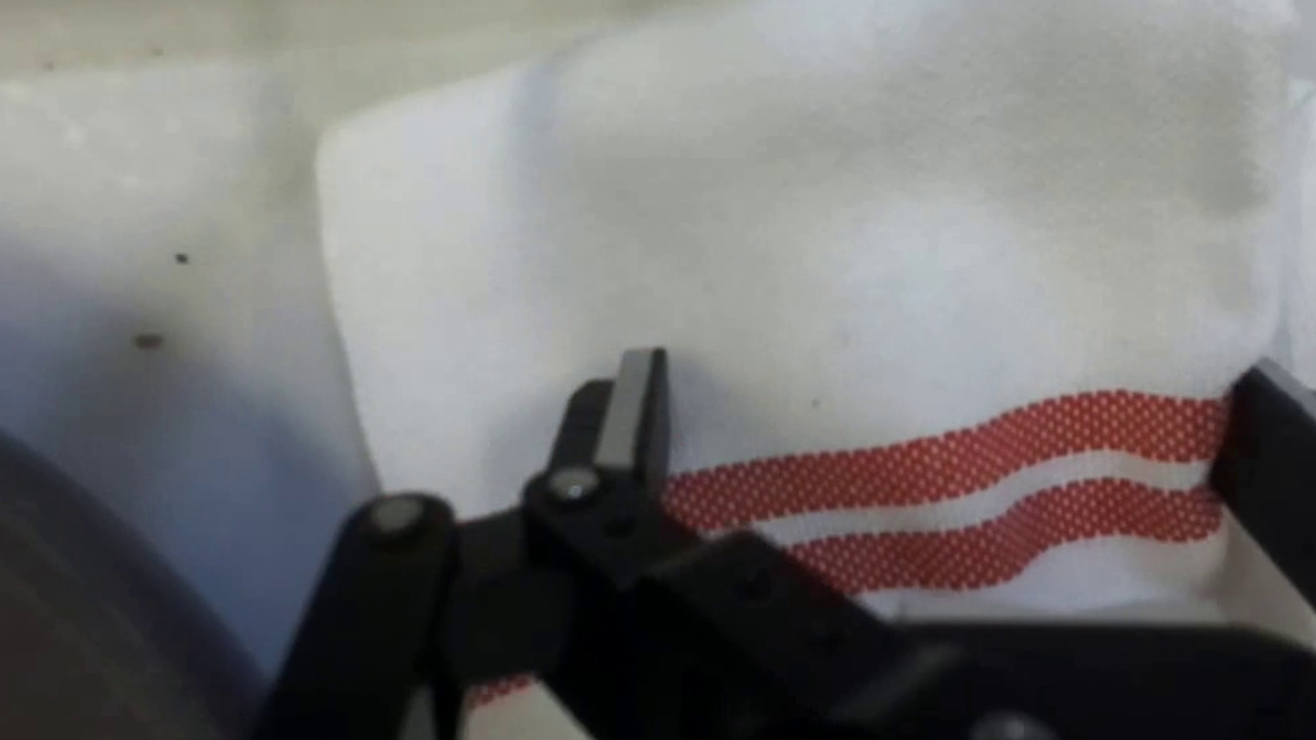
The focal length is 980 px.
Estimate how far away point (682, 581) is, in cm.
9.2
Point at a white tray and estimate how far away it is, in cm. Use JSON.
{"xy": [152, 16], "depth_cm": 16.3}
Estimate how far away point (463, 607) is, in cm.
10.5
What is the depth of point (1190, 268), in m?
0.15
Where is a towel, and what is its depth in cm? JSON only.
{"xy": [902, 184], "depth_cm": 15.6}
